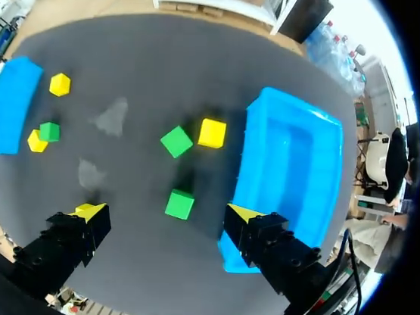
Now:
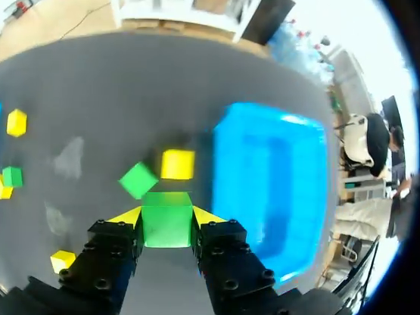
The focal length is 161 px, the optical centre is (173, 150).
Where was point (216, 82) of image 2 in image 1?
[253, 69]
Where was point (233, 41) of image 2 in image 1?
[270, 34]
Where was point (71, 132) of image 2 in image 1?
[116, 95]
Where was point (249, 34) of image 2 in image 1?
[286, 29]
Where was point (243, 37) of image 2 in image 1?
[280, 31]
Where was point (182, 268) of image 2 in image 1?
[198, 233]
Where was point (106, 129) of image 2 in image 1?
[151, 96]
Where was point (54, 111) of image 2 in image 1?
[100, 76]
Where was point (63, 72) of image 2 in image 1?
[110, 43]
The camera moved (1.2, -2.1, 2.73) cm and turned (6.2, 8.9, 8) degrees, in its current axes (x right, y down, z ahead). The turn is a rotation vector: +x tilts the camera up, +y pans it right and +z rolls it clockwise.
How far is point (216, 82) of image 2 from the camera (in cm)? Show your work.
Same point in image 1: (253, 69)
Lens distortion: too large to triangulate
Depth ≈ 23.3 cm
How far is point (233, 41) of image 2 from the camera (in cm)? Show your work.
Same point in image 1: (270, 34)
Lens distortion: too large to triangulate
Depth ≈ 113.9 cm
